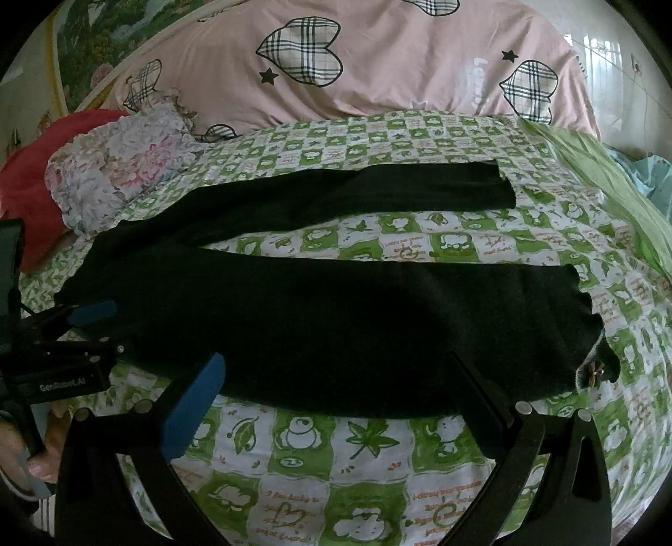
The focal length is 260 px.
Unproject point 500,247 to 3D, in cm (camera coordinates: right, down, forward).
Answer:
(14.8, -2.7, 19.6)

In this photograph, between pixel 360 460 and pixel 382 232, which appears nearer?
pixel 360 460

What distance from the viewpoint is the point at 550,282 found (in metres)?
0.150

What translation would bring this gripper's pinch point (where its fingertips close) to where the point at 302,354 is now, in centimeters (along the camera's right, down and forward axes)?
(-2.1, 1.1, 2.6)

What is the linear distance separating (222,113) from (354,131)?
1.128 feet

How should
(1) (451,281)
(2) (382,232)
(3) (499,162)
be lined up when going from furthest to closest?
(3) (499,162), (2) (382,232), (1) (451,281)

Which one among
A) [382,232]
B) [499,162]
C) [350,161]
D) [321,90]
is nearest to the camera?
[382,232]

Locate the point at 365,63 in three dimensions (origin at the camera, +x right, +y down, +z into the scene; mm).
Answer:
(67, -466, 414)

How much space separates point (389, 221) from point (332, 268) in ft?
0.309

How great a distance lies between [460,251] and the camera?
203 millimetres

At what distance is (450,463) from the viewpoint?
0.310 ft

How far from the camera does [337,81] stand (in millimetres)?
437

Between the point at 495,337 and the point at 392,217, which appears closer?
the point at 495,337

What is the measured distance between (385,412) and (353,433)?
21mm

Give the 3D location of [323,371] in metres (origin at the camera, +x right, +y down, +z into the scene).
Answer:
(-0.007, 0.055, 0.145)

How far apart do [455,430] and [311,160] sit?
0.439m

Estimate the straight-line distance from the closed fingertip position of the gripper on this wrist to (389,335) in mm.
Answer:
40

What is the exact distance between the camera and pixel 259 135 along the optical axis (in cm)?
50.8

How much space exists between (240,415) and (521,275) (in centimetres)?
22.7

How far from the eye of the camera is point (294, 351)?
0.157 metres

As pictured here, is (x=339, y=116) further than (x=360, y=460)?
Yes

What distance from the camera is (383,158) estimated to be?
38.0 centimetres

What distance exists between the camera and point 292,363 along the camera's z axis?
5.99 inches

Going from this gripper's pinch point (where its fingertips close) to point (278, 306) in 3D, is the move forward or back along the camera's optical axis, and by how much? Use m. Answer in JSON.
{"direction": "forward", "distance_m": 0.055}

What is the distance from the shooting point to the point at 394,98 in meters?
0.468

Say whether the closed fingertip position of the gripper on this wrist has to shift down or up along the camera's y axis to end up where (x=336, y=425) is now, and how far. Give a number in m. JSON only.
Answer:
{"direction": "down", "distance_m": 0.045}

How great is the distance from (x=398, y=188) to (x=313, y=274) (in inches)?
6.32
